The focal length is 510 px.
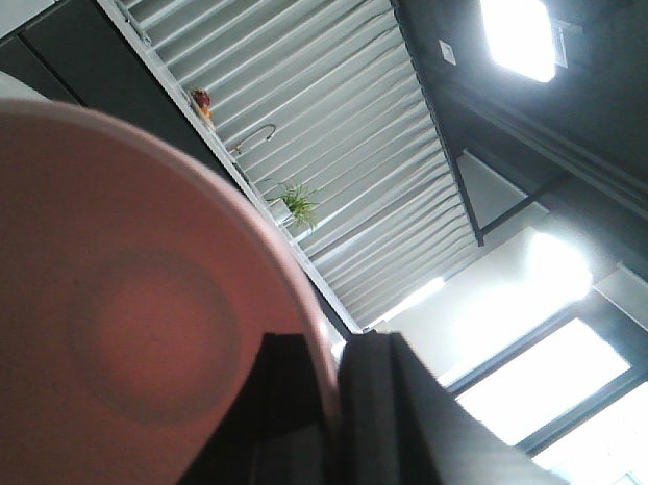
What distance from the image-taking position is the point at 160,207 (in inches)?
5.83

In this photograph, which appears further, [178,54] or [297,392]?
[178,54]

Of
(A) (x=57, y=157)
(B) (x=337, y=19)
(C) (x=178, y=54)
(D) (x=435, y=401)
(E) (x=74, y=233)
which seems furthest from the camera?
(B) (x=337, y=19)

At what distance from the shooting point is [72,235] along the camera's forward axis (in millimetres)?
157

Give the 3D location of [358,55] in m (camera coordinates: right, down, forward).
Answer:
(0.287, -1.540, 4.210)

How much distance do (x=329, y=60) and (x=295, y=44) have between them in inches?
13.18

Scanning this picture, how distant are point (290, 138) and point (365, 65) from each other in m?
0.88

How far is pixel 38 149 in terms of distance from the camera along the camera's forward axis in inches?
5.06

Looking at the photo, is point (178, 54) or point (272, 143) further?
point (272, 143)

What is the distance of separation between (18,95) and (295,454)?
3.319 ft

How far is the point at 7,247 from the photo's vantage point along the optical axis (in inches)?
5.90

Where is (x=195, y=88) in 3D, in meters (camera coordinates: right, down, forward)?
(-0.951, -1.137, 3.786)

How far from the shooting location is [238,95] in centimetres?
393.2

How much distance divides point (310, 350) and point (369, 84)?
4.54 meters

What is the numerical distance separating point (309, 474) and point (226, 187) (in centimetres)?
6.0

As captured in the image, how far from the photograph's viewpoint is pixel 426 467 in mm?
75

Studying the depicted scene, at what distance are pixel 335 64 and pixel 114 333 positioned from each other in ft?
13.94

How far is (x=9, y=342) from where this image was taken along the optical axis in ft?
0.53

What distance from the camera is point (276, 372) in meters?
0.10

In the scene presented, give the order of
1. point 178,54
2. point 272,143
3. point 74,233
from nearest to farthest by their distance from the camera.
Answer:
point 74,233 < point 178,54 < point 272,143

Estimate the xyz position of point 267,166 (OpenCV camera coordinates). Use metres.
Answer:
(-0.483, -0.652, 4.351)

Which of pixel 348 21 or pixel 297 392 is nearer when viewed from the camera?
pixel 297 392

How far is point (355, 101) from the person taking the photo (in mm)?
4422
